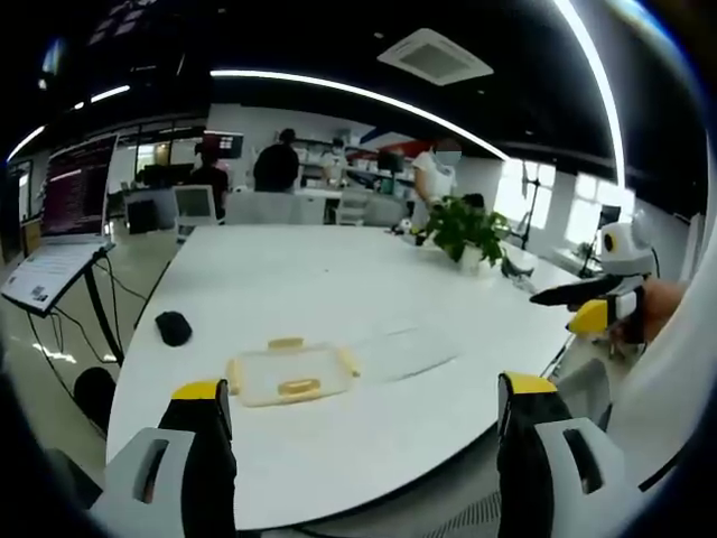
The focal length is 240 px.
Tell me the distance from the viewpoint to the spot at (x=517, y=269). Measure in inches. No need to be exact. Measured from the camera, the spot at (x=517, y=269) is 37in away.
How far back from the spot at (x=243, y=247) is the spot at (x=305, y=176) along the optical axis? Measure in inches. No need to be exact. Behind the spot at (x=243, y=247), at a greater camera distance, sits the spot at (x=305, y=176), by 156in.
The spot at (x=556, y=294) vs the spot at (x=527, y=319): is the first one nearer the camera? yes
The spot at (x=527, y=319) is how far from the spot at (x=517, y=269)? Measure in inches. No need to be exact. The actual distance between the spot at (x=517, y=269) and the spot at (x=527, y=319) is close to 17in.
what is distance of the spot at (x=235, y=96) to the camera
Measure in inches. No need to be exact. The z-distance from the camera to the spot at (x=235, y=96) is 127in.
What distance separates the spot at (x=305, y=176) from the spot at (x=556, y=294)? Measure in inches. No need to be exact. Going straight from the spot at (x=305, y=176) to the spot at (x=556, y=294) covers 205in.
